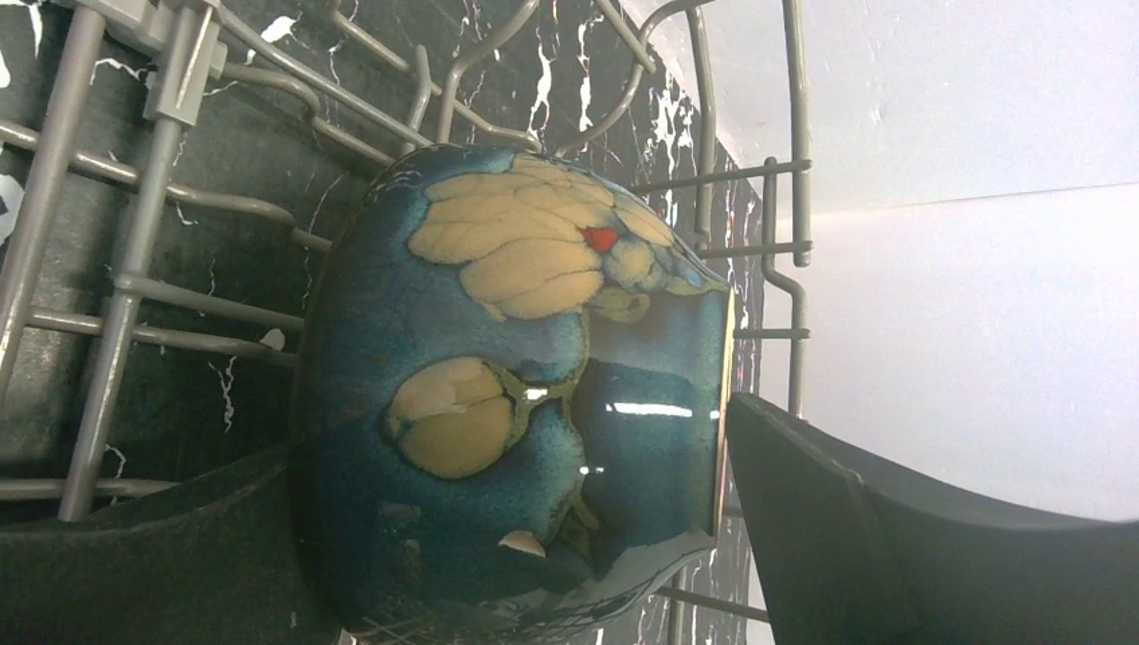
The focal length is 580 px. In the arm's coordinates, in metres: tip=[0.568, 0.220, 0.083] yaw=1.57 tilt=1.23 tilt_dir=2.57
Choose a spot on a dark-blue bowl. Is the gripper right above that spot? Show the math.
Dark-blue bowl: at (524, 405)
Spot straight below the gripper: (417, 395)
Offset right in the image ≈ -0.055 m (measured parallel to the ground, though from here the point appears right of the landing spot)
Offset up in the image ≈ 0.005 m
Image right, in the arm's axes = (cos(yaw), sin(yaw)) = (cos(1.57), sin(1.57)) = (0.001, 1.000)
Image up, in the arm's axes = (-sin(yaw), cos(yaw)) = (-1.000, 0.001)
Move = offset right × image right + offset up × image up = -0.055 × (0.001, 1.000) + 0.005 × (-1.000, 0.001) = (-0.005, -0.055) m
Target = tip + move = (0.568, 0.220) + (-0.005, -0.055) = (0.563, 0.165) m
Length of the move = √((-0.005)² + (-0.055)²) = 0.055 m
Lined up (within 0.02 m)? 0.055 ≥ 0.02, so no
